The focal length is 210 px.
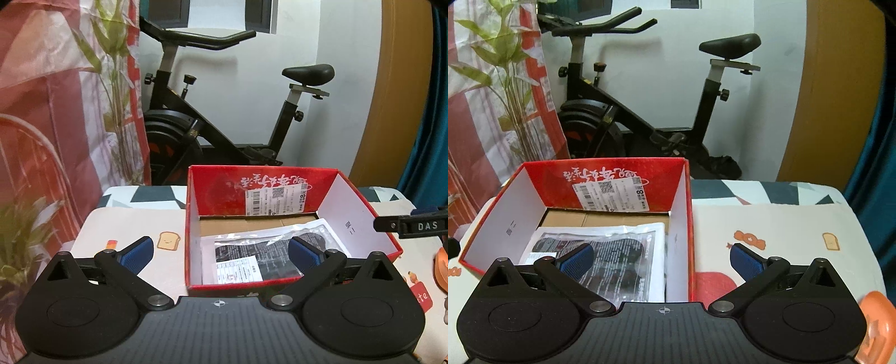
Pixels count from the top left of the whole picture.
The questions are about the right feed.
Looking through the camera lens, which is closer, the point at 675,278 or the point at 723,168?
the point at 675,278

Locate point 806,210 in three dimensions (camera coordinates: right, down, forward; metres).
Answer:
(0.321, 0.033, 0.385)

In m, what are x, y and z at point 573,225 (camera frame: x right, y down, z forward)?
(-0.169, 0.057, 0.378)

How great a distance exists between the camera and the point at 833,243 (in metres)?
0.31

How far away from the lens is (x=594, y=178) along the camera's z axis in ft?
1.12

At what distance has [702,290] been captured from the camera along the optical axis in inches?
11.30

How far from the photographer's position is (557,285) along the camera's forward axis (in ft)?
0.21

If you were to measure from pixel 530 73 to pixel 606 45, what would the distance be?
20.41 inches

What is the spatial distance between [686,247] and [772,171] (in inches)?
27.17

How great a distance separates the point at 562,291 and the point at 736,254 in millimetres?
100

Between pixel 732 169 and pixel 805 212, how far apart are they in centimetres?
80.4

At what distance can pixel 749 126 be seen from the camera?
1.02 meters

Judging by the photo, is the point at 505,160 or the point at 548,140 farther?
the point at 548,140

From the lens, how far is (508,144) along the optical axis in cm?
51.5

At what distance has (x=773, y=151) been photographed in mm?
726

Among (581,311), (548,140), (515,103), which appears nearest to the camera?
(581,311)

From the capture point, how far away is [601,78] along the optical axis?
98.8 cm

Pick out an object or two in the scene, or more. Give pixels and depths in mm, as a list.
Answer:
- patterned cloth (784, 224): 363 mm
